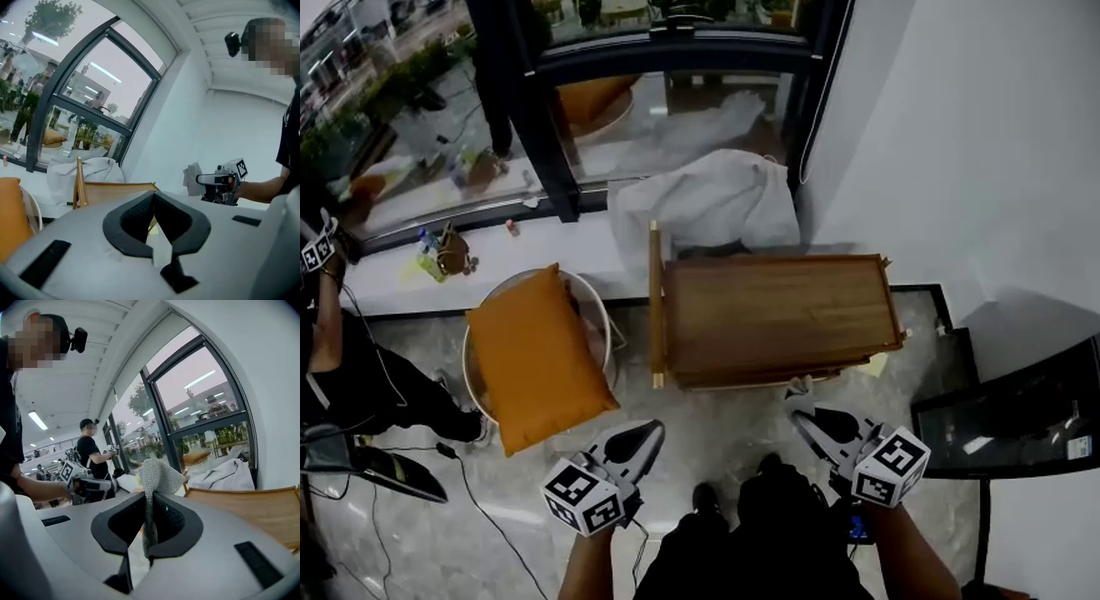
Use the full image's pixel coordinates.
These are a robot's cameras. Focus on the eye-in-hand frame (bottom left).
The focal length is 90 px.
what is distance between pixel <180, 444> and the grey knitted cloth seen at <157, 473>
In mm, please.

~1183 mm

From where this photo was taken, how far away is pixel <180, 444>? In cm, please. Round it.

~121 cm

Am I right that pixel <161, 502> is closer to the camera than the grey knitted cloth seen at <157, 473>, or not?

Yes

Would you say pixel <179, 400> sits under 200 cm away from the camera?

Yes

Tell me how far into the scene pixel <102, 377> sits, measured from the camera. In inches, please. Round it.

~56 in

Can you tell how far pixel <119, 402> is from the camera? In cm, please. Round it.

~181 cm

